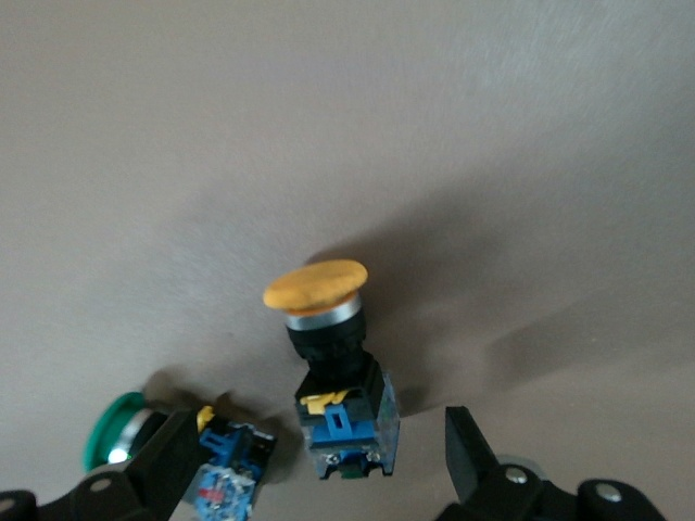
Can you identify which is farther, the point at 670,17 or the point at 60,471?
the point at 60,471

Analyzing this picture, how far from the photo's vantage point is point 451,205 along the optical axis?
0.15 m

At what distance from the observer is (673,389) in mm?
154

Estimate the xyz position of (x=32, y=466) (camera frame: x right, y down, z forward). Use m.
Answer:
(-0.174, 0.111, 0.228)

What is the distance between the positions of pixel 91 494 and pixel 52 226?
13.0 cm

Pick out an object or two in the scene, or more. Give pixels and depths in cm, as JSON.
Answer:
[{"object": "green button", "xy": [111, 430], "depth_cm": 17.6}]

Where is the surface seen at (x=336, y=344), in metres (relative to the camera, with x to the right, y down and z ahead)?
(-0.005, 0.028, 0.141)

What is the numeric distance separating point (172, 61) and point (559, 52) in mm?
137

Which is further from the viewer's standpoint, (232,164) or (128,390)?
(128,390)

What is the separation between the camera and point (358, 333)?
14.6 centimetres

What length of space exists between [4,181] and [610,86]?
239mm

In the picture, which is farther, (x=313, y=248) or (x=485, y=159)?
(x=313, y=248)

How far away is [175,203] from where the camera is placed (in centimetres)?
17.2

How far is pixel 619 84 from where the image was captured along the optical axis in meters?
0.13

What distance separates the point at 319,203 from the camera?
0.16 meters

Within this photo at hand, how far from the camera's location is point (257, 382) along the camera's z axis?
0.614 ft

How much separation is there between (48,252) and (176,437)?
116mm

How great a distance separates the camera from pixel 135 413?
18.2cm
